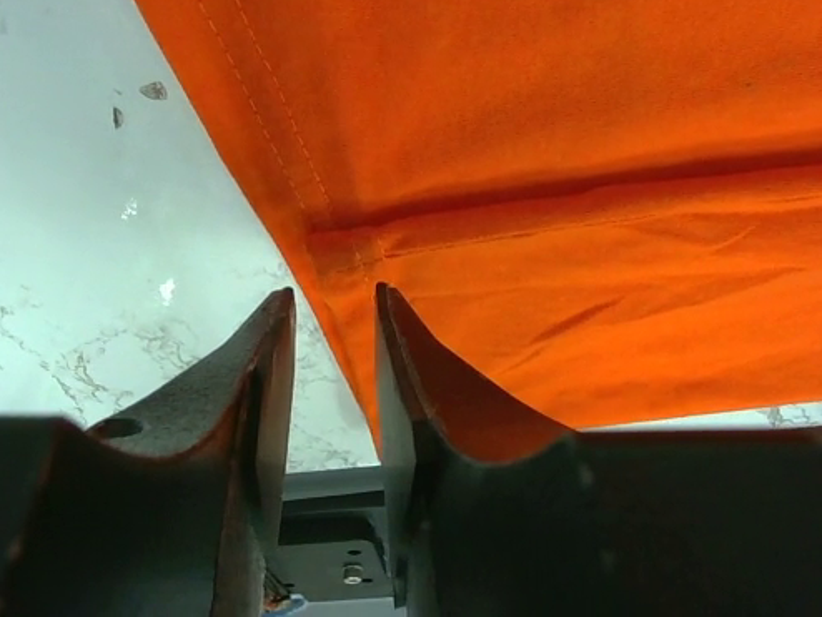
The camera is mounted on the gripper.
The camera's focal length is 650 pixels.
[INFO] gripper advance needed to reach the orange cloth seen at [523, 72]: 25 mm
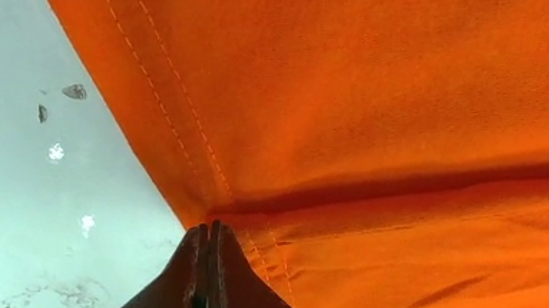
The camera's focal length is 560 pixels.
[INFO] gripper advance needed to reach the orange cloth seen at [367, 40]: 14 mm
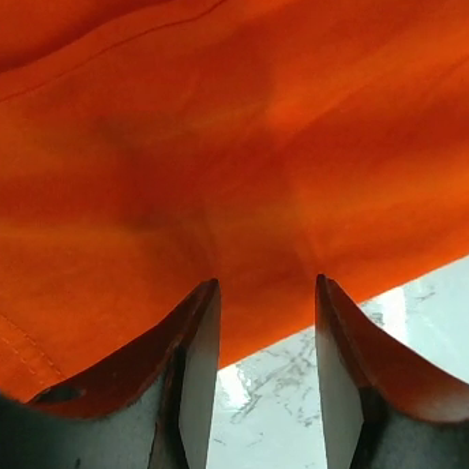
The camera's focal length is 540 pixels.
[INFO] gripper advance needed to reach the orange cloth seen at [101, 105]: 20 mm
